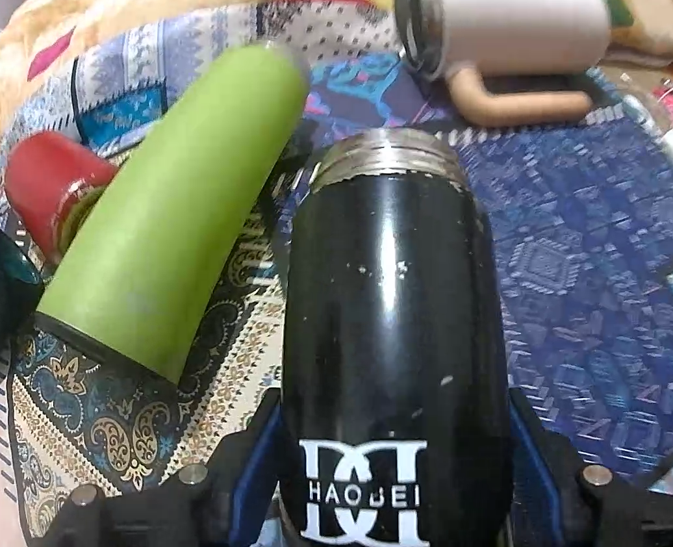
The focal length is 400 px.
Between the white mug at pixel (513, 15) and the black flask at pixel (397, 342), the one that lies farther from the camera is the white mug.
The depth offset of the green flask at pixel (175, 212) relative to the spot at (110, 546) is 8 cm.
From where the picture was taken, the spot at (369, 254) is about 10 cm away.
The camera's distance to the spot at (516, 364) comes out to 14 cm.
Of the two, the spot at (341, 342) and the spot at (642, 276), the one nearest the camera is the spot at (341, 342).
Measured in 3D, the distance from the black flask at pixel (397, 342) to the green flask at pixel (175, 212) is 10 cm.
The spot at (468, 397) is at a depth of 8 cm.
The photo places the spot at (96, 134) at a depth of 38 cm.
